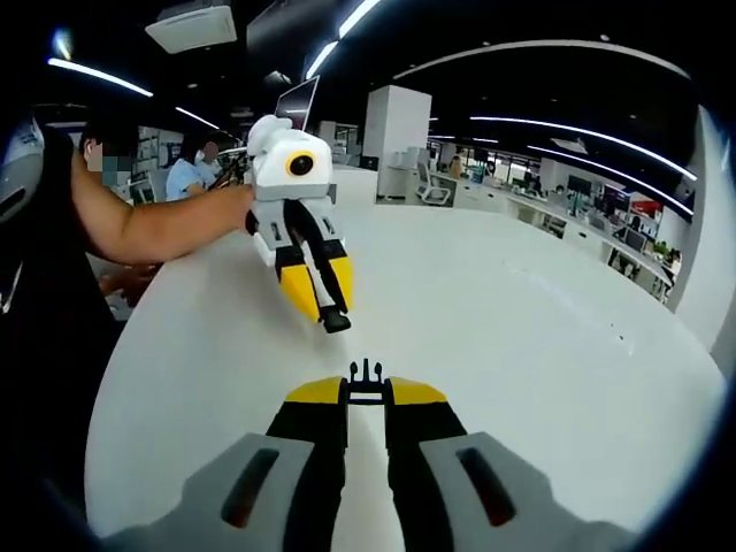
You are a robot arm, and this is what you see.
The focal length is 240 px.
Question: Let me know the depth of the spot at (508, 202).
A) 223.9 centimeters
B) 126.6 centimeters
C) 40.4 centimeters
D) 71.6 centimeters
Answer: A

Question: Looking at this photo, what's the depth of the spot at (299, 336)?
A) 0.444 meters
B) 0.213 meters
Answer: B

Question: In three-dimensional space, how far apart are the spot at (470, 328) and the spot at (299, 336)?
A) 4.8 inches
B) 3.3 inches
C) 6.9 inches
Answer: C

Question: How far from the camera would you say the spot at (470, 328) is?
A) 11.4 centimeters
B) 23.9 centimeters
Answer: B

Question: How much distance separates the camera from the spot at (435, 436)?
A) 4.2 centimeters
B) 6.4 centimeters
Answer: B

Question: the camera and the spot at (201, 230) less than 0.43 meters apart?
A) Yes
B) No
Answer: A

